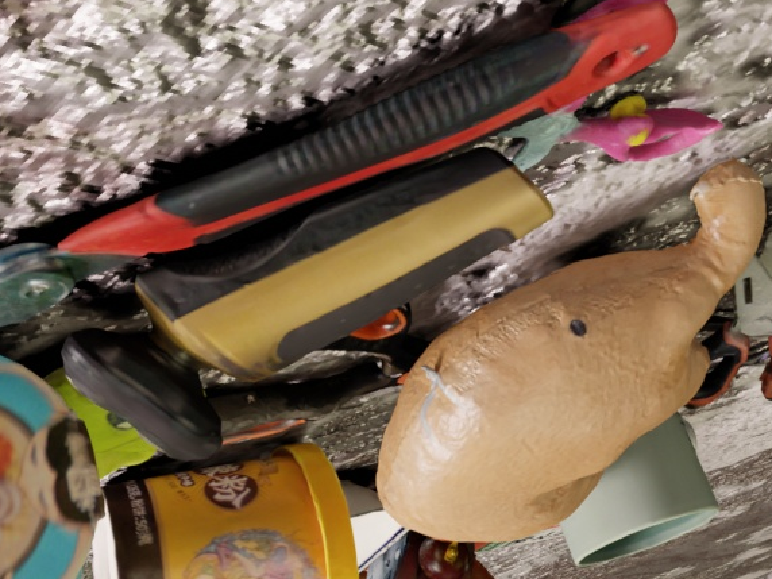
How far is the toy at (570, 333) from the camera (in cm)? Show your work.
Edges: (399, 522), (759, 177)
Real size across the view: about 21.5 cm
Size in the image = sqrt((759 - 399)^2 + (522 - 177)^2) = 499 px
Focal length: about 1240 px
Depth = focal length * real size / size in the image = 1240 * 21.5 / 499 = 53.4 cm
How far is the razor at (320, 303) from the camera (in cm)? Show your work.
Edges: (112, 412), (490, 148)
Real size across the view: about 15.3 cm
Size in the image = sqrt((490 - 112)^2 + (412 - 148)^2) = 461 px
Depth = focal length * real size / size in the image = 1240 * 15.3 / 461 = 41.2 cm
